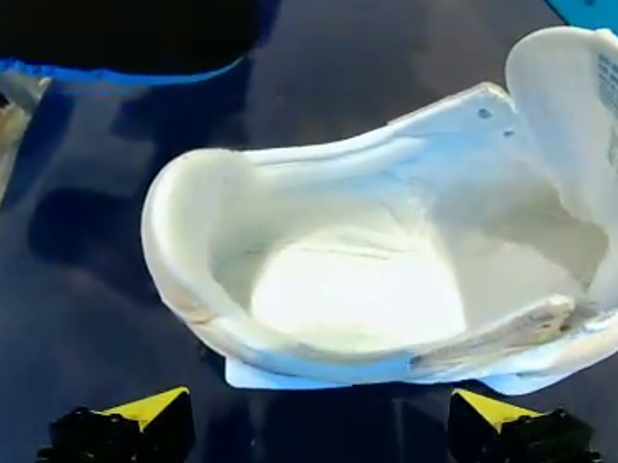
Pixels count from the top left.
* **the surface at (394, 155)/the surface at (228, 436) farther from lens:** The surface at (228, 436)
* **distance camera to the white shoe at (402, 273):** 17.1 centimetres
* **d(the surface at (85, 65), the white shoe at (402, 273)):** 15.6 centimetres
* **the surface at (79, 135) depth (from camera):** 27.4 centimetres
